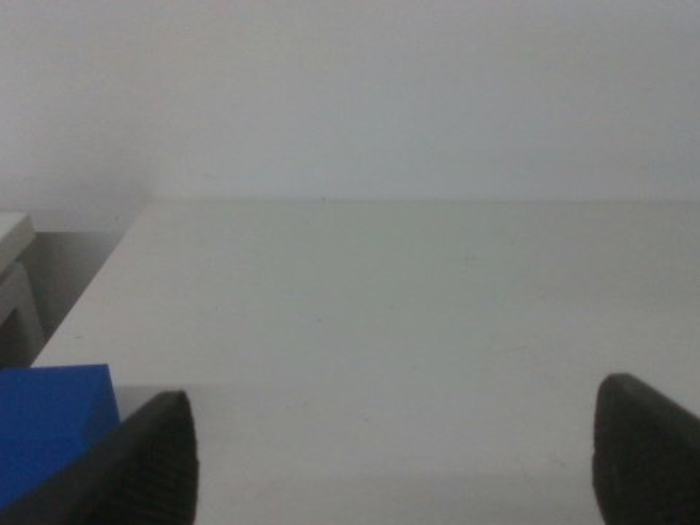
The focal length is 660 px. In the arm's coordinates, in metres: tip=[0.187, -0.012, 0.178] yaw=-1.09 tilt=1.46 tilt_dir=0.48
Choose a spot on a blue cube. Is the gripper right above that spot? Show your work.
Blue cube: at (38, 435)
Going straight down, the gripper lands: below the picture
Gap right in the picture ≈ -0.149 m
Gap up in the picture ≈ 0.133 m
Picture right, in the arm's axes = (cos(yaw), sin(yaw)) = (cos(-1.09), sin(-1.09)) = (0.462, -0.887)
Picture up, in the arm's axes = (-sin(yaw), cos(yaw)) = (0.887, 0.462)
Move = gap right × picture right + gap up × picture up = -0.149 × (0.462, -0.887) + 0.133 × (0.887, 0.462) = (0.049, 0.194) m
New position = tip + move = (0.187, -0.012) + (0.049, 0.194) = (0.236, 0.182) m
Length of the move = √(0.049² + 0.194²) = 0.200 m
Lined up (within 0.02 m)? 0.200 ≥ 0.02, so no
